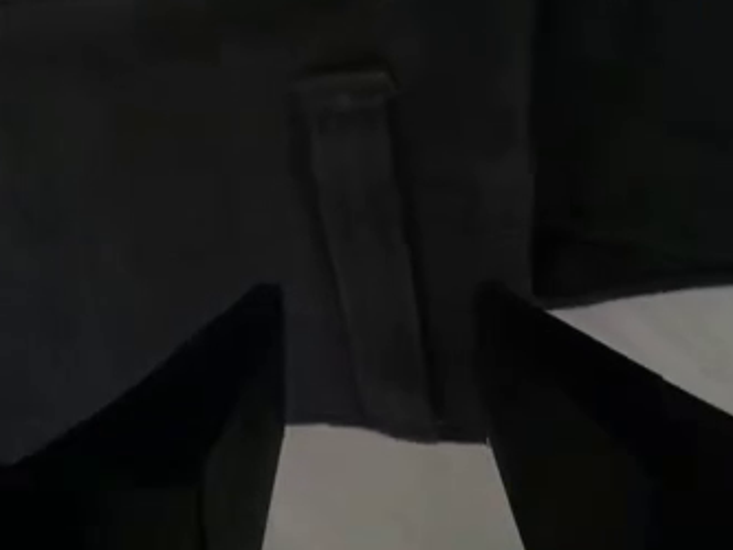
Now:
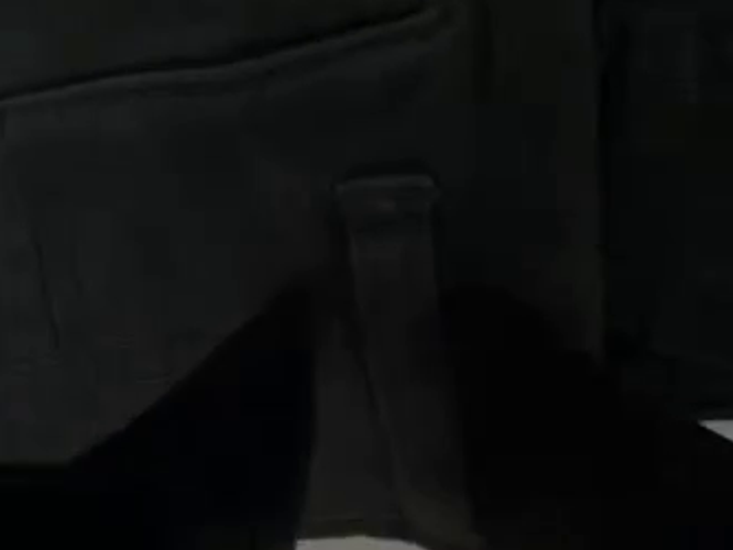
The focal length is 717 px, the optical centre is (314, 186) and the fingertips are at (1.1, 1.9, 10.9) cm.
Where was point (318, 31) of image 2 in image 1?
out of view
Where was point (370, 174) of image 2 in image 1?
[329, 69]
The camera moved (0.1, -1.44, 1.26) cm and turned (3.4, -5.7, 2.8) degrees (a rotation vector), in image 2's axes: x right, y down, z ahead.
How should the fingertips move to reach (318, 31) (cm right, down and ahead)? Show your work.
Same point in image 1: out of view, so can't triangulate
Depth by eye ≈ 11.8 cm
Right of the camera = (x - centre x) × depth / focal length = (318 - 314) × 11.8 / 717 = 0.1 cm
Down from the camera = (y - centre y) × depth / focal length = (31 - 186) × 11.8 / 717 = -2.6 cm
From the fingertips = (right, down, depth) - fingertips = (0.1, -2.6, 11.8) - (1.1, 1.9, 10.9) = (-1.0, -4.5, 0.9) cm
Between the fingers? no
